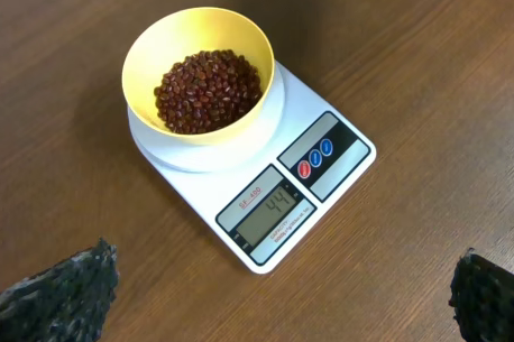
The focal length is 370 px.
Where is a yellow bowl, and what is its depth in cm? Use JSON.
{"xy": [205, 28], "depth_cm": 32.0}
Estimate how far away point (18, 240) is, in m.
0.32
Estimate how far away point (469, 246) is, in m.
0.31
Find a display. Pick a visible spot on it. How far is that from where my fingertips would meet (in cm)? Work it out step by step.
Where the fingertips would meet: at (286, 271), depth ≈ 9.5 cm
Display: at (278, 203), depth ≈ 30.9 cm
Forward = object depth - fingertip depth = 30.9 - 9.5 = 21.4 cm
Right of the fingertips ≈ -0.9 cm
Down from the fingertips ≈ 1.8 cm
Straight-line distance = √(forward² + right² + down²) = √(21.4² + (-0.9)² + 1.8²) = 21.5 cm
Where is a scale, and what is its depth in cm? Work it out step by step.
Pixel: (260, 184)
Opposite edges: (187, 201), (304, 85)
Apparent size = √((304 - 187)² + (201 - 85)²) = 165 px
Physical size ≈ 15.0 cm
Depth = focal length × physical size / apparent size = 370 × 15.0 / 165 = 33.6 cm
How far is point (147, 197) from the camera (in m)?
0.33
